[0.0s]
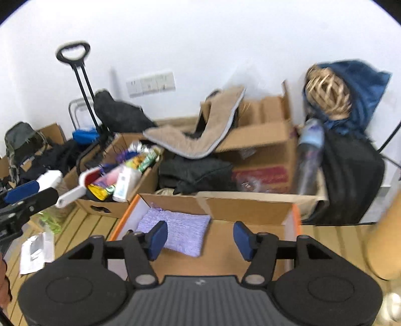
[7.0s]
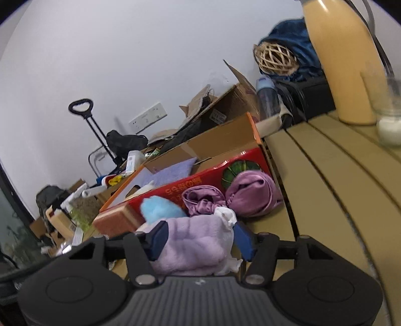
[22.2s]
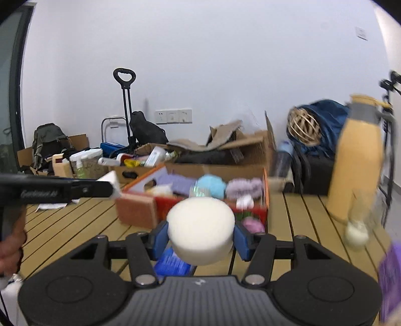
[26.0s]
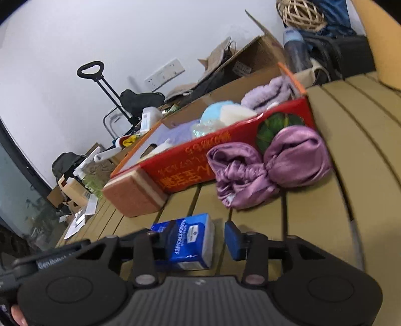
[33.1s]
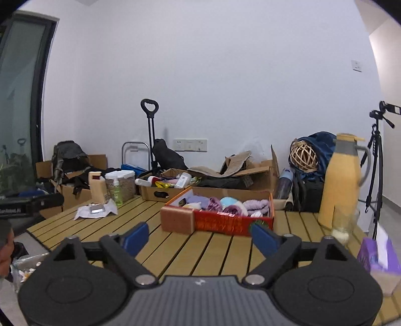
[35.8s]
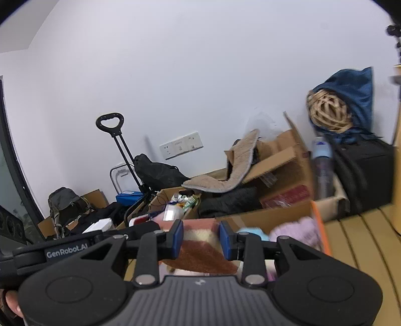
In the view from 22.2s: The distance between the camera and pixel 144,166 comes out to 59.6 centimetres.
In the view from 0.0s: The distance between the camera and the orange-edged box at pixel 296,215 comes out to 28.7 centimetres.
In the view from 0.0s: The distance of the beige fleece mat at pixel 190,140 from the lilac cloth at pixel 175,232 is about 25.1 centimetres.
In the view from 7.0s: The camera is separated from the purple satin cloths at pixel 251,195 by 18.5 centimetres.
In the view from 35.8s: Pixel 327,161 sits 44.0 centimetres from the camera.
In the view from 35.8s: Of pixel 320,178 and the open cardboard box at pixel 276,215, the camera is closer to the open cardboard box at pixel 276,215.
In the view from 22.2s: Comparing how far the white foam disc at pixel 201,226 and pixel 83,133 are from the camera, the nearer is the white foam disc at pixel 201,226.
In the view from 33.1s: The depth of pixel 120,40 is 126.2 centimetres.
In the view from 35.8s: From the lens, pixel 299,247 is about 7.7 centimetres away.
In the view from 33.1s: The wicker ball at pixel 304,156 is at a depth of 95.0 centimetres.
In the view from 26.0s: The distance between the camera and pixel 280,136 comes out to 14.2 centimetres.
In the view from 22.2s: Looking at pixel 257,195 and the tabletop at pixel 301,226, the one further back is pixel 257,195.
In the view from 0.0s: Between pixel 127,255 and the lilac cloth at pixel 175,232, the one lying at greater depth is the lilac cloth at pixel 175,232.
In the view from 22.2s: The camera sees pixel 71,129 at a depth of 138.3 centimetres.
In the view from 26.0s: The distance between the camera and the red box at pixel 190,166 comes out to 23.1 centimetres.
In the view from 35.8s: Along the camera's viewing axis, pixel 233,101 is 83.0 centimetres out.
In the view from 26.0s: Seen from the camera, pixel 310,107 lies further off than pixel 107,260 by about 7.8 centimetres.
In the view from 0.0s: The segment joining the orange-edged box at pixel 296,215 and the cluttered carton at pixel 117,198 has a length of 36.2 centimetres.
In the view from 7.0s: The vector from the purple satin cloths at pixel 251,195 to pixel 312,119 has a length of 31.2 centimetres.
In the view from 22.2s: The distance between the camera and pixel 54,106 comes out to 134.3 centimetres.
